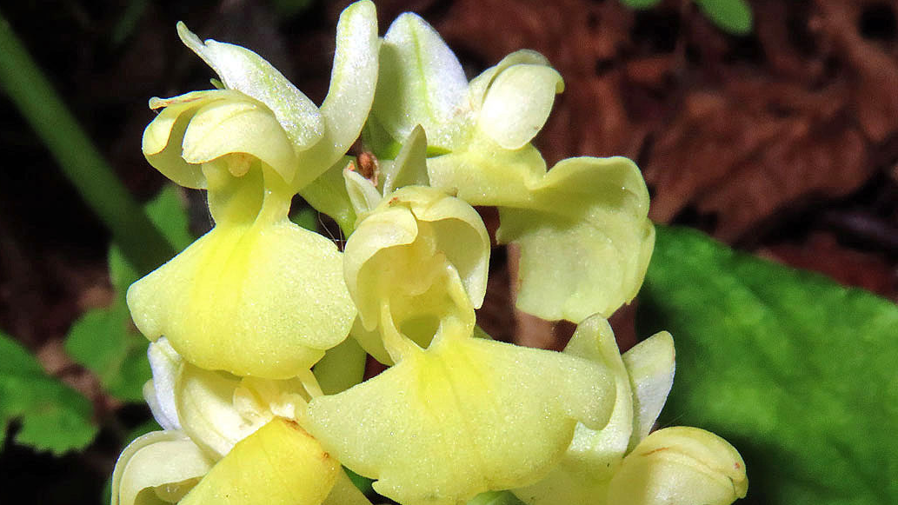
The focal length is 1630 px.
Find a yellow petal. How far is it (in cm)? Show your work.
Pixel: (462, 419)
Edges: (322, 444), (612, 392)
Apparent size = √((612 − 322)² + (444 − 392)²) = 295 px
Real size ≈ 1.3 cm
Depth = focal length × real size ÷ apparent size = 1630 × 1.3 ÷ 295 = 7.2 cm
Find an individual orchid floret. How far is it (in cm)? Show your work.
Pixel: (249, 199)
Edges: (224, 368), (352, 4)
Apparent size = √((352 − 224)² + (368 − 4)²) = 386 px
Real size ≈ 1.9 cm
Depth = focal length × real size ÷ apparent size = 1630 × 1.9 ÷ 386 = 8.0 cm
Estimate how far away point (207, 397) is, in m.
0.081
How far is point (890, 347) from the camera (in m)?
0.100
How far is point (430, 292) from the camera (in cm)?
7.9
